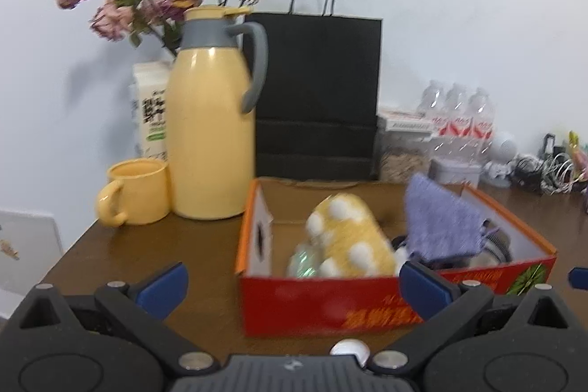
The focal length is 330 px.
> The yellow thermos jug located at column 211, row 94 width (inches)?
5.2 inches
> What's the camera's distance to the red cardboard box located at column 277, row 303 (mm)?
254 millimetres
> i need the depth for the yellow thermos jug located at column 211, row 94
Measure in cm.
43.5 centimetres
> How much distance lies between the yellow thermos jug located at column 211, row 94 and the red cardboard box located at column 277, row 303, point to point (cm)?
30.0 centimetres
